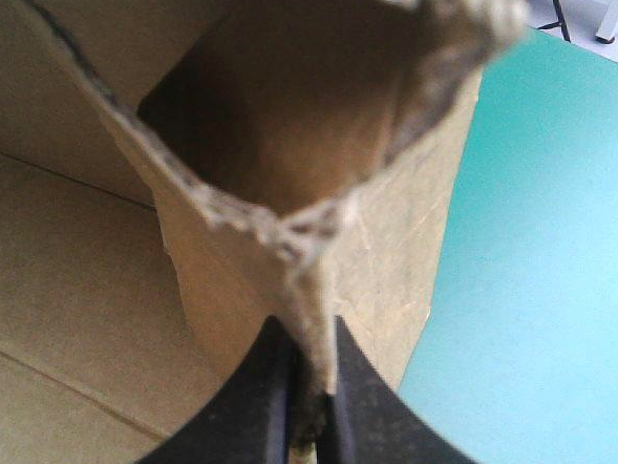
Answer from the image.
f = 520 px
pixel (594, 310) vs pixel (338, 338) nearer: pixel (338, 338)
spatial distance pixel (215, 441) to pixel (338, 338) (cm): 4
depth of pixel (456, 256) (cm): 27
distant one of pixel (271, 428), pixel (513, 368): pixel (513, 368)
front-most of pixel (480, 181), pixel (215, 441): pixel (215, 441)
